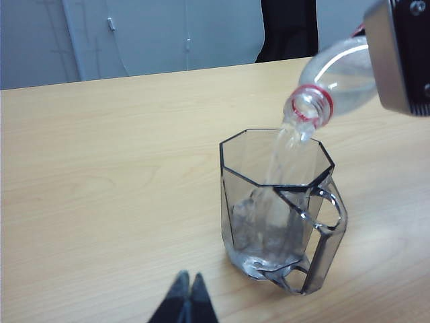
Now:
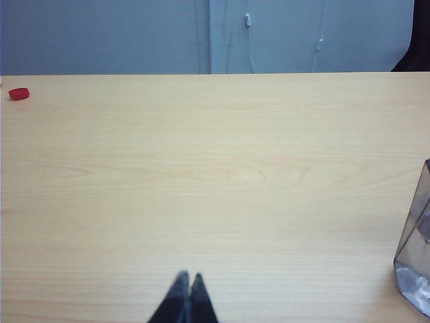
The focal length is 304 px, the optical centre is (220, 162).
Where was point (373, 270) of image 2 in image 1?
[211, 249]
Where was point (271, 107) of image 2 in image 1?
[126, 111]
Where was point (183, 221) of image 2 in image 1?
[17, 252]
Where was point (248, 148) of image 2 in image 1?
[98, 157]
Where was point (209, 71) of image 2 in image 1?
[79, 78]
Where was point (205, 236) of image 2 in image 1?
[43, 261]
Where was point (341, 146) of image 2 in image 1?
[191, 139]
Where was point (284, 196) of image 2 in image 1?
[133, 199]
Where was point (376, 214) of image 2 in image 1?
[217, 196]
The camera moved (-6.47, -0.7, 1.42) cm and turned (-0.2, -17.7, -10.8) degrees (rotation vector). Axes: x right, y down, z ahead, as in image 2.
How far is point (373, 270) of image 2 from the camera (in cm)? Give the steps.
Match in image 1: (211, 249)
Lens distortion: small
Without the rotation = (211, 249) rotated by (0.2, 17.7, 10.8) degrees = (290, 256)
Parallax in x = 290 - 373 = -83 px
Pixels from centre = 290 - 220 = 70 px
Depth = (focal length * move right - pixels from centre * move ahead) / parallax = (304 * (-6.47) - 70 * 1.42) / (-83) = (-1966.88 - 99.4) / (-83) = -2066.28 / (-83) = 24.9 cm
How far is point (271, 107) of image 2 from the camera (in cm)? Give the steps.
Match in image 1: (126, 111)
Lens distortion: small
Without the rotation = (126, 111) rotated by (0.2, 17.7, 10.8) degrees = (233, 105)
Parallax in x = 233 - 271 = -38 px
Pixels from centre = 233 - 220 = 13 px
Depth = (focal length * move right - pixels from centre * move ahead) / parallax = (304 * (-6.47) - 13 * 1.42) / (-38) = (-1966.88 - 18.46) / (-38) = -1985.34 / (-38) = 52.2 cm
